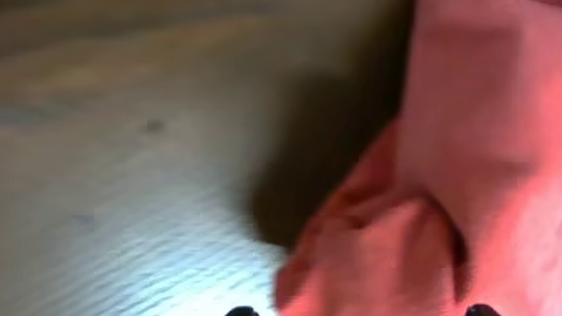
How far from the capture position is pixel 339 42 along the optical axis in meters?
0.206

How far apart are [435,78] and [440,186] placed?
1.51 inches

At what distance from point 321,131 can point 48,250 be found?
4.00 inches

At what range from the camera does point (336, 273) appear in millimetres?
161

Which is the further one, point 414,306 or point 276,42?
point 276,42

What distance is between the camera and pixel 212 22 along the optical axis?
0.194m

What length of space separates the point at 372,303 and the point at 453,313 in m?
0.023

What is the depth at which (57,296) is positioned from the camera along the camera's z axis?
192 mm

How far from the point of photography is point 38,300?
191 millimetres

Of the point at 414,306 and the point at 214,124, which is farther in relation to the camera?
the point at 214,124

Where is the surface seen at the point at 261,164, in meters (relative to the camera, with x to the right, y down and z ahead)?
(-0.006, 0.002, 0.204)

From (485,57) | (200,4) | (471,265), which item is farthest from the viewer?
(200,4)

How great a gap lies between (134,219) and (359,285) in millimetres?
84

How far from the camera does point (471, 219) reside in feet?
0.496

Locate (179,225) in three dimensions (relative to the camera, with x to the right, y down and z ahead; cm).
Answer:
(-3.5, 2.4, 19.9)

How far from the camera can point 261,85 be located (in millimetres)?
201

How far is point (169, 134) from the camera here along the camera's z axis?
0.195m

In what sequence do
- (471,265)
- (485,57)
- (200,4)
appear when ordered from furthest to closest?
(200,4)
(485,57)
(471,265)

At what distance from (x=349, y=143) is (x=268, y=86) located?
0.039m

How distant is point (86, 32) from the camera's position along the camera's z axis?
0.184 m

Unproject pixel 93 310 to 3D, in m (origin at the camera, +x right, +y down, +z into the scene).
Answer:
(-0.063, 0.052, 0.195)
